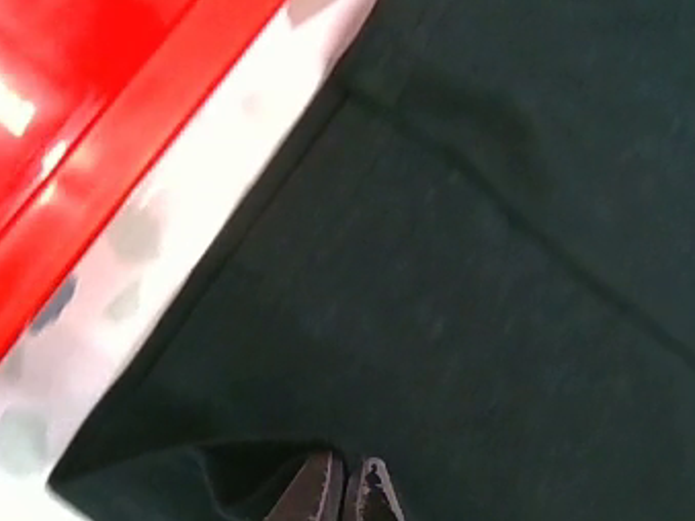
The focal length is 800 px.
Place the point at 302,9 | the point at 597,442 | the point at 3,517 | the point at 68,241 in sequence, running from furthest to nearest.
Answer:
the point at 597,442 → the point at 302,9 → the point at 3,517 → the point at 68,241

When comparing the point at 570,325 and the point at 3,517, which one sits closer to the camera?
the point at 3,517

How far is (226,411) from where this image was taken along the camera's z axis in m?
0.231

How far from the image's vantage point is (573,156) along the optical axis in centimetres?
26.4

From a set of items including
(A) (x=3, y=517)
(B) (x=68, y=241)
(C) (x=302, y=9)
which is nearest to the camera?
(B) (x=68, y=241)

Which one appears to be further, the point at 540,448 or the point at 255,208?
the point at 540,448

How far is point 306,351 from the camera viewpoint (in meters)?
0.238

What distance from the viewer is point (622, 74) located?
0.887 ft

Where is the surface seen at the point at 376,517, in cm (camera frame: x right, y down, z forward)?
(0.4, 3.5, 10.6)

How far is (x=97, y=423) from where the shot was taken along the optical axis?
22.1 centimetres

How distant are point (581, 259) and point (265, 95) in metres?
0.115

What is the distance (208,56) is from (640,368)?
187mm

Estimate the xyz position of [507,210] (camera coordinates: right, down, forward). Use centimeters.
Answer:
(5.1, -1.6, 25.7)

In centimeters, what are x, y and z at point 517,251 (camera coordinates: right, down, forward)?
(5.5, -0.3, 25.8)

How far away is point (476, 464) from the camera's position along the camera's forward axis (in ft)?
0.827

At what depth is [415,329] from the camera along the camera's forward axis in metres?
0.247

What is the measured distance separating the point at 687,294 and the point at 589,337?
4.3 centimetres

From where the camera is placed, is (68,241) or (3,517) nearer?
(68,241)

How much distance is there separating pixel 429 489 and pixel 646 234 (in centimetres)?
11.5

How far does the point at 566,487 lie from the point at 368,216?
0.114 m

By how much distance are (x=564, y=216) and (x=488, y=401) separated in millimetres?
66

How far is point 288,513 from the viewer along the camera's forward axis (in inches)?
4.27

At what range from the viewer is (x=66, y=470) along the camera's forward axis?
219 mm
